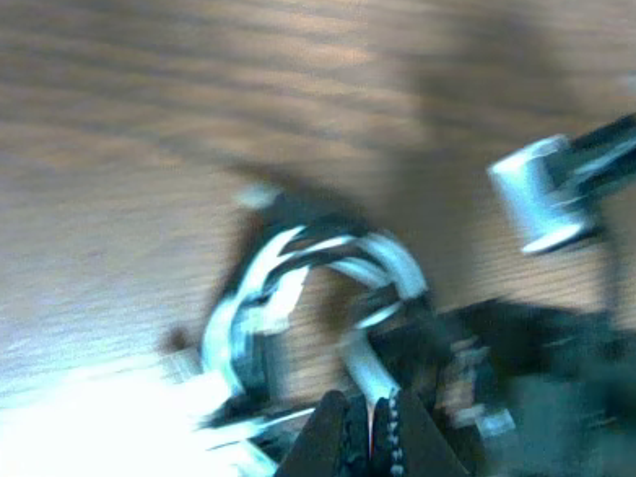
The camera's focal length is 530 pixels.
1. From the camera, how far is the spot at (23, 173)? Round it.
From the viewpoint of this photo, the spot at (23, 173) is 0.21 meters away.
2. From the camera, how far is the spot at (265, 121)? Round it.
From the viewpoint of this photo, the spot at (265, 121) is 0.25 meters away.
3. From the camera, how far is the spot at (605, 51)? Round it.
From the viewpoint of this photo, the spot at (605, 51) is 0.34 meters away.
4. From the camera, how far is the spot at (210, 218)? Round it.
From the viewpoint of this photo, the spot at (210, 218) is 0.24 meters away.
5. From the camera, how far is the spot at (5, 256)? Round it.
From the viewpoint of this photo, the spot at (5, 256) is 0.21 meters away.
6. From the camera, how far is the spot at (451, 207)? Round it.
From the viewpoint of this photo, the spot at (451, 207) is 0.29 meters away.
